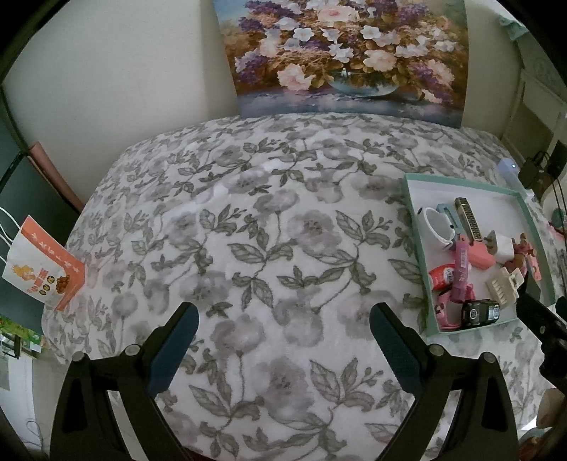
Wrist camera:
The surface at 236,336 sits twenty-three centimetres from the camera.
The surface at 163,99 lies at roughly forty-nine centimetres from the camera.
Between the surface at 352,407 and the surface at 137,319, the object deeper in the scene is the surface at 137,319.
